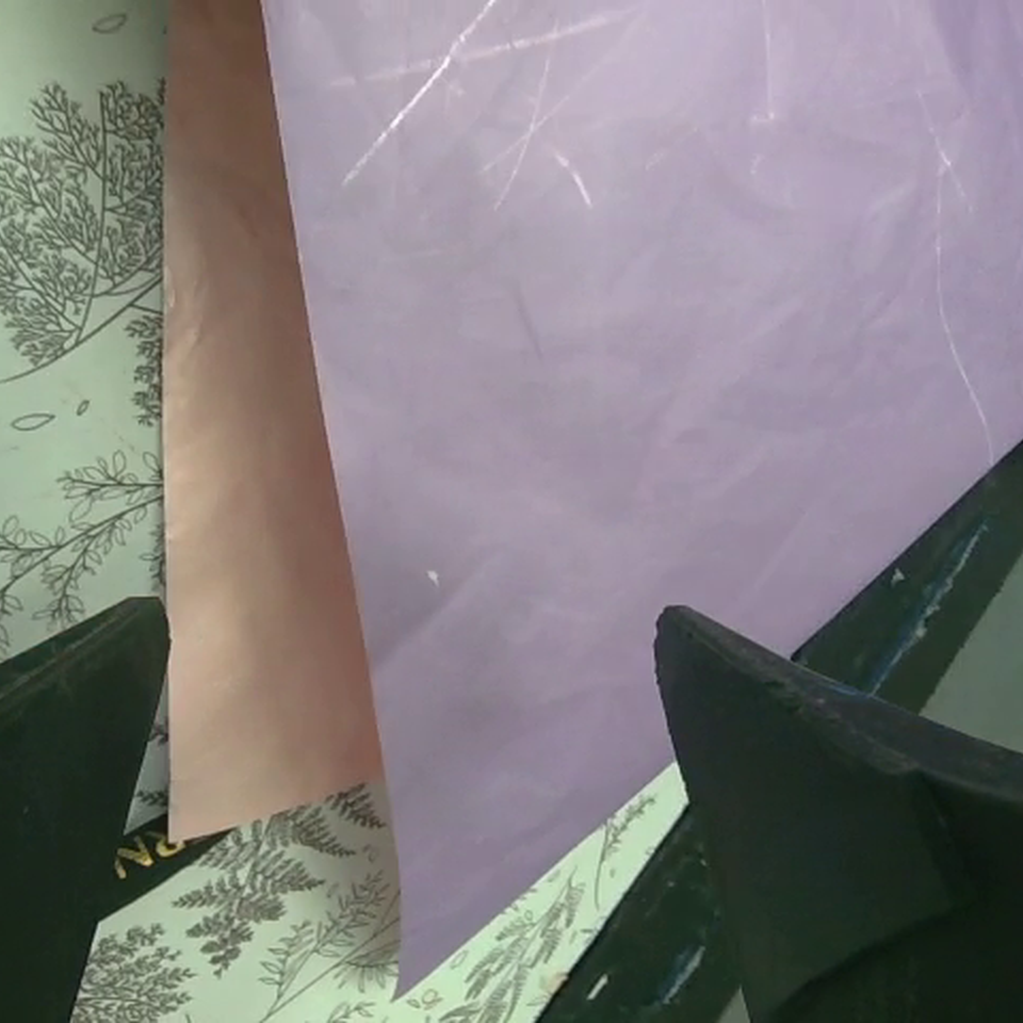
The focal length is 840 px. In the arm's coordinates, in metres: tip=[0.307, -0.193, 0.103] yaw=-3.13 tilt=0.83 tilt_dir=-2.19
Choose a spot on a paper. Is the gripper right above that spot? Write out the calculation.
Paper: pixel (269, 691)
Spot straight below the gripper: (238, 523)
Error right in the image ≈ 0.007 m
Error up in the image ≈ -0.050 m
Image right, in the arm's axes = (cos(yaw), sin(yaw)) = (cos(-3.13), sin(-3.13)) = (-1.000, -0.012)
Image up, in the arm's axes = (-sin(yaw), cos(yaw)) = (0.012, -1.000)
Move = error right * image right + error up * image up = 0.007 * (-1.000, -0.012) + (-0.050) * (0.012, -1.000) = (-0.008, 0.050) m
New position = tip + move = (0.307, -0.193) + (-0.008, 0.050) = (0.299, -0.143) m
Distance to move = sqrt((-0.008)^2 + 0.050^2) = 0.051 m
Lined up (within 0.02 m)? 0.051 >= 0.02, so no
